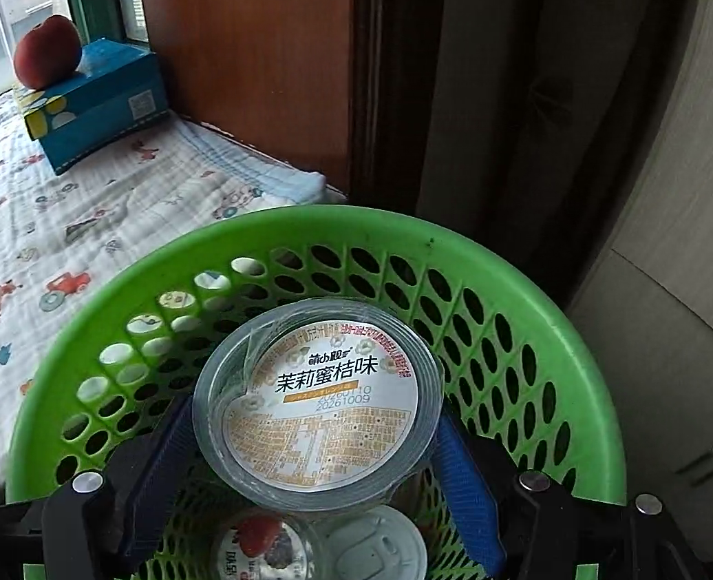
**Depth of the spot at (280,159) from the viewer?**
0.362 m

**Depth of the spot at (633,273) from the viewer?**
0.420 m

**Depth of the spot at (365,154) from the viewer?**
0.308 m

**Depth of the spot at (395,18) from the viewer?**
0.235 m

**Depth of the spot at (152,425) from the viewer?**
0.233 m

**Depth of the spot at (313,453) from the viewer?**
0.102 m

